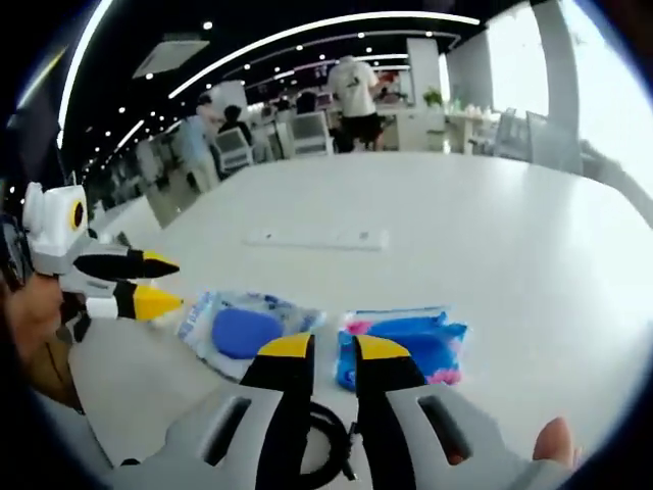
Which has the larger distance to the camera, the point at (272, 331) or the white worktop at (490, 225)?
The white worktop at (490, 225)
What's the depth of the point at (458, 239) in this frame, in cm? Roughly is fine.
Approx. 34 centimeters
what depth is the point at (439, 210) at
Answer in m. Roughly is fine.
Approx. 0.42 meters
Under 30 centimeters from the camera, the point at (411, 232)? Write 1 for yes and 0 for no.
0
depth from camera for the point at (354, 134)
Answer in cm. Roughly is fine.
Approx. 230 centimeters
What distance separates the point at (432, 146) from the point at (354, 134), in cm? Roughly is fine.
Approx. 123 centimeters
